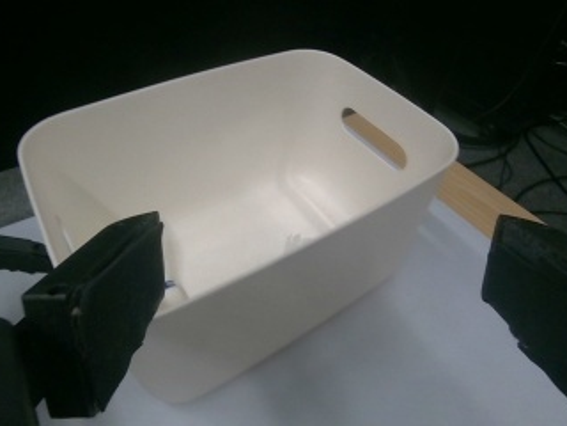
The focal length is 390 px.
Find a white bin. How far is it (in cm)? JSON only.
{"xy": [289, 190], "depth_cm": 42.7}
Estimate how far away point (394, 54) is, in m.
1.45
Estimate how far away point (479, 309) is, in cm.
34.0
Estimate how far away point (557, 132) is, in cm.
162.9
